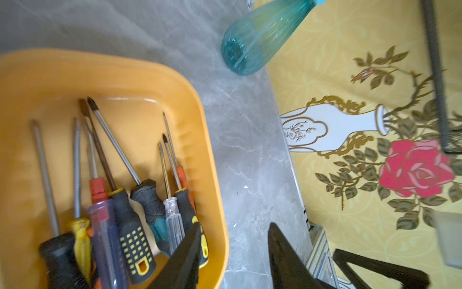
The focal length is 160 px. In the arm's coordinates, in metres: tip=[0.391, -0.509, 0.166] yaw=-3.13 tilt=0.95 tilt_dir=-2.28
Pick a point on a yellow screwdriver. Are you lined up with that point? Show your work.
Yellow screwdriver: pixel (79, 225)
Spot straight below the gripper: (159, 203)
Offset right in the image: about -0.066 m
Offset up in the image: about -0.012 m
Image right, in the arm's axes = (cos(yaw), sin(yaw)) = (cos(-3.13), sin(-3.13)) = (-1.000, -0.012)
Image up, in the arm's axes = (-sin(yaw), cos(yaw)) = (0.012, -1.000)
Move = offset right * image right + offset up * image up = -0.066 * (-1.000, -0.012) + (-0.012) * (0.012, -1.000) = (0.066, 0.013) m
New position = tip + move = (0.391, -0.509) + (0.066, 0.013) = (0.457, -0.496) m
Distance to move = sqrt(0.066^2 + 0.013^2) = 0.067 m
Lined up (within 0.02 m)? 0.067 >= 0.02, so no
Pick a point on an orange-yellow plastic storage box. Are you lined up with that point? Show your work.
Orange-yellow plastic storage box: pixel (135, 89)
Spot straight below the gripper: (159, 203)
Offset right in the image: about -0.034 m
Offset up in the image: about 0.125 m
Image right, in the arm's axes = (cos(yaw), sin(yaw)) = (cos(-3.13), sin(-3.13)) = (-1.000, -0.012)
Image up, in the arm's axes = (-sin(yaw), cos(yaw)) = (0.012, -1.000)
Move = offset right * image right + offset up * image up = -0.034 * (-1.000, -0.012) + 0.125 * (0.012, -1.000) = (0.036, -0.125) m
New position = tip + move = (0.391, -0.509) + (0.036, -0.125) = (0.427, -0.634) m
Distance to move = sqrt(0.036^2 + (-0.125)^2) = 0.130 m
Lined up (within 0.02 m)? 0.130 >= 0.02, so no
